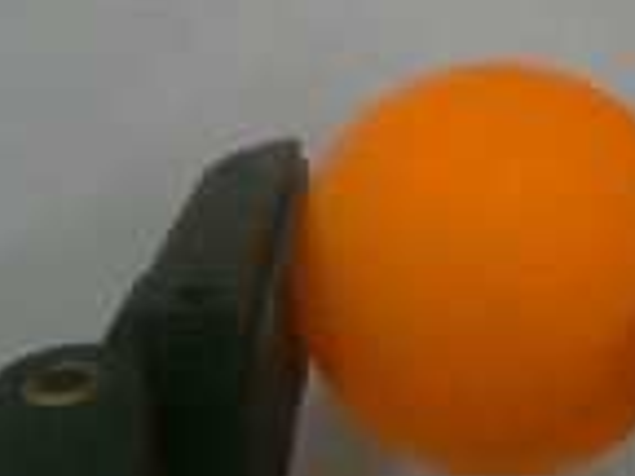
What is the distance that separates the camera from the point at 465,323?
2.66 inches

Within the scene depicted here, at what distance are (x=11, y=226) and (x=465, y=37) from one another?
79mm

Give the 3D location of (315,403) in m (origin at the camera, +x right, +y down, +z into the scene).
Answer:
(0.000, 0.022, 0.130)

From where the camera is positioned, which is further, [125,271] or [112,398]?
[125,271]

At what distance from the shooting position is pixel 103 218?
0.138 m

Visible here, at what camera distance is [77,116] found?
145mm

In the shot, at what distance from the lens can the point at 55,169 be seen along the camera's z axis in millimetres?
141

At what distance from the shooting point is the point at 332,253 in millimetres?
74

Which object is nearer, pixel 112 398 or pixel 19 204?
pixel 112 398

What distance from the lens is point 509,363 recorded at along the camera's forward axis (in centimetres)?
6.8

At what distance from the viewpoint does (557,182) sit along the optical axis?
0.221 ft

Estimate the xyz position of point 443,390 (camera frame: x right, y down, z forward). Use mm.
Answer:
(9, 11, 70)

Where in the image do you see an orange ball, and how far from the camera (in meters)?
[500, 271], 0.067 meters

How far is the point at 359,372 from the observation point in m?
0.075

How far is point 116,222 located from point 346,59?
1.81 inches
